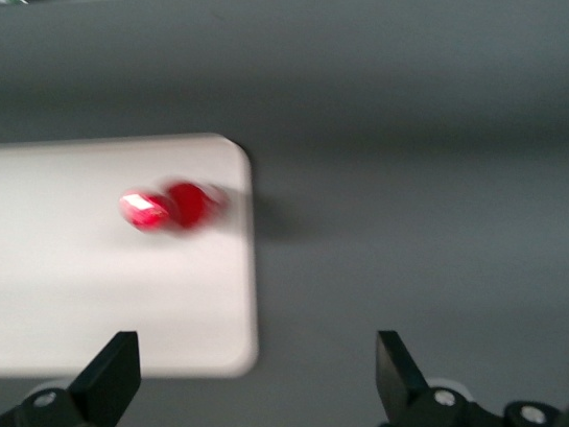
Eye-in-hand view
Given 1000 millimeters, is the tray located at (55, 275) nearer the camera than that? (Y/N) Y
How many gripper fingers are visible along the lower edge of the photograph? Two
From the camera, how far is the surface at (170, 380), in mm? 475 millimeters
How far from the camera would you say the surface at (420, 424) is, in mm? 88 millimeters
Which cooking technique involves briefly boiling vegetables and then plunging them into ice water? Blanching
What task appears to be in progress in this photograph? Picking or placing a small red item
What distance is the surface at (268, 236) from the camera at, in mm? 466 millimeters
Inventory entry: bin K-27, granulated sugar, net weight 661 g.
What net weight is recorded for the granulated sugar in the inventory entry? 661 g
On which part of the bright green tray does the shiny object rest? The tray is white, not green
